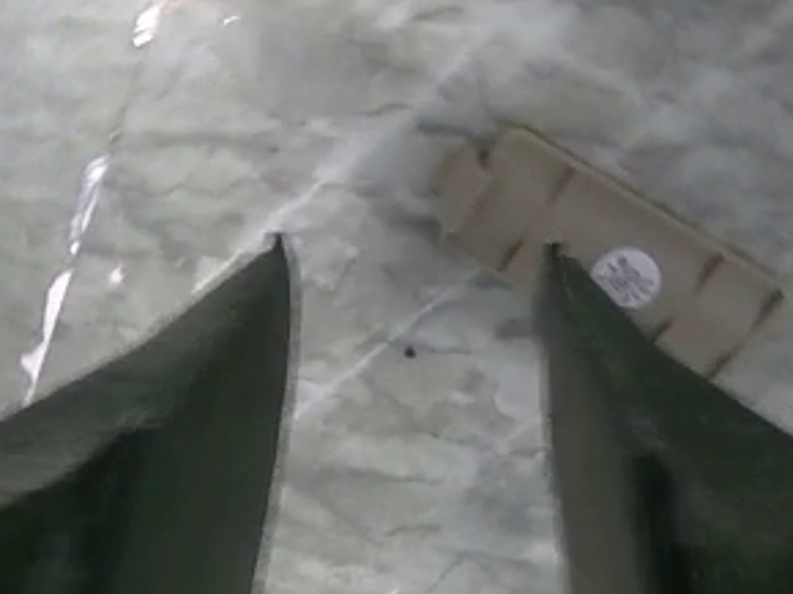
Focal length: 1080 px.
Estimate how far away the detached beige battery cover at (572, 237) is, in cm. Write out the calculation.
Physical span ≈ 6.1 cm
Opposite edges: (444, 162), (746, 338)
Span in the image = √((746 - 444)² + (338 - 162)²) = 350 px
Depth = focal length × physical span / span in the image = 1080 × 6.1 / 350 = 18.8 cm
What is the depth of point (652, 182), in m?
0.173
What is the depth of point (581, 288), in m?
0.125
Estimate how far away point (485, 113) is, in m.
0.169
